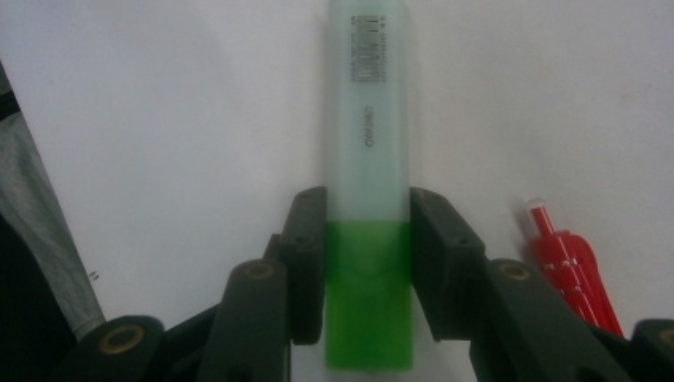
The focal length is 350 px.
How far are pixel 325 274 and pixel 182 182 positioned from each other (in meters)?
0.065

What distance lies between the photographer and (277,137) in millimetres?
117

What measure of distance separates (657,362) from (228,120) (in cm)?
11.9

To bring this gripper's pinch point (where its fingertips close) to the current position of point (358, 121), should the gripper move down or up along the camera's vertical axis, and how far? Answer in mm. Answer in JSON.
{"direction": "up", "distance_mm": 24}

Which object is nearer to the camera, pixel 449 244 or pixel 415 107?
pixel 449 244

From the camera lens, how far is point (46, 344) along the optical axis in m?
0.212

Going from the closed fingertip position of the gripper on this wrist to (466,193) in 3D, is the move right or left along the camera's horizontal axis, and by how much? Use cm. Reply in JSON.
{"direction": "right", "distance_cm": 3.4}

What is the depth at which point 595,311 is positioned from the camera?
0.096 m

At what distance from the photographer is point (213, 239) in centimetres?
11.1

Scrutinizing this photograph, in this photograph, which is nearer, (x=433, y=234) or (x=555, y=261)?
(x=433, y=234)

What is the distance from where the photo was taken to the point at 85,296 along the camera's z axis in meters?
0.225

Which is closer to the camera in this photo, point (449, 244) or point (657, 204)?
point (449, 244)

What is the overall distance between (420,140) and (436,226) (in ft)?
0.168

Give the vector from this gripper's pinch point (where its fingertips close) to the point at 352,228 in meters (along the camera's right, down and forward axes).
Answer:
(-0.005, 0.002, -0.031)

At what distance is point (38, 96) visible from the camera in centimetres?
11.9

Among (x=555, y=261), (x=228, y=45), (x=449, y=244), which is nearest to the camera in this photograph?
(x=449, y=244)

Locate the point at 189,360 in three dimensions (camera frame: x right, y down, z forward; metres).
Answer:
(-0.025, 0.029, 0.059)

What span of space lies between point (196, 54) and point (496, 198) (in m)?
0.115

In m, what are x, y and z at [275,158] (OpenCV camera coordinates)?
(-0.020, -0.011, 0.116)

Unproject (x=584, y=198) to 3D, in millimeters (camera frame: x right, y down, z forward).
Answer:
(82, 2, 114)

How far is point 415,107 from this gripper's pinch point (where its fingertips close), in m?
0.040

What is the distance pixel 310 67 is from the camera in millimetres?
121

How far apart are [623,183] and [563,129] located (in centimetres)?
2.6

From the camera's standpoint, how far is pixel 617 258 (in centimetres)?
11.0

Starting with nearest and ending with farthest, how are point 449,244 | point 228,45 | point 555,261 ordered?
1. point 449,244
2. point 555,261
3. point 228,45

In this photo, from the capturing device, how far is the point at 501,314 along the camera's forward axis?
57mm

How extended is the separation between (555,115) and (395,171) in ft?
0.244
